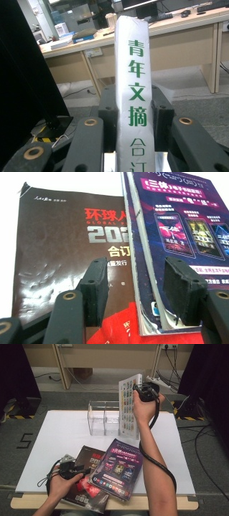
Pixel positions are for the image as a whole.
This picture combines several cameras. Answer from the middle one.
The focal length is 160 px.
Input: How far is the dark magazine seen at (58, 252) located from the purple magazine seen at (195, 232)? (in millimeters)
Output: about 170 mm
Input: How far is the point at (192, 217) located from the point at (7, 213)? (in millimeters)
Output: about 227 mm
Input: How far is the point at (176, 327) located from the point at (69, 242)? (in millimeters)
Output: about 127 mm
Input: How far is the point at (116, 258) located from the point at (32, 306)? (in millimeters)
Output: about 89 mm
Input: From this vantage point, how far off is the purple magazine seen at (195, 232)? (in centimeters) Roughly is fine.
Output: about 20 cm
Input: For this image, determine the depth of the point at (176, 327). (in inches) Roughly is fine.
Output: about 5 in
